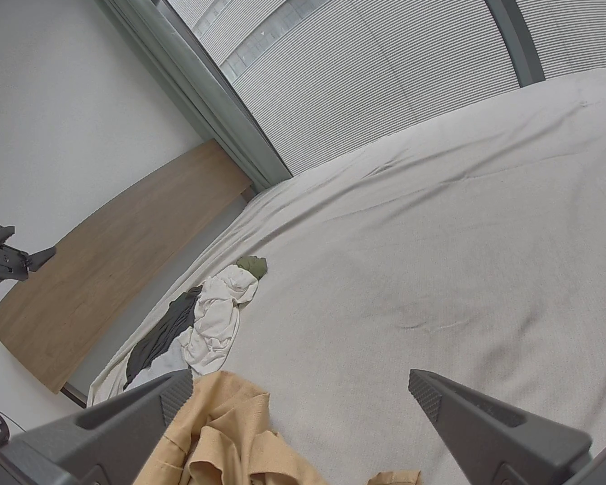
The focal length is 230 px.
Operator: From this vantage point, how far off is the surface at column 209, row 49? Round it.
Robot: approx. 114 centimetres
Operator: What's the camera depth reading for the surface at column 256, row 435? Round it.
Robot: approx. 16 centimetres
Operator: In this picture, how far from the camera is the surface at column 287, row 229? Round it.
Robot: approx. 69 centimetres
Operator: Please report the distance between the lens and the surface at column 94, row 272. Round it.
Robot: approx. 75 centimetres
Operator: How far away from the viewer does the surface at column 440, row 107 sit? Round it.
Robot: approx. 92 centimetres
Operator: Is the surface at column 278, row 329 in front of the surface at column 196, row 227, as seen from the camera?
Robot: yes
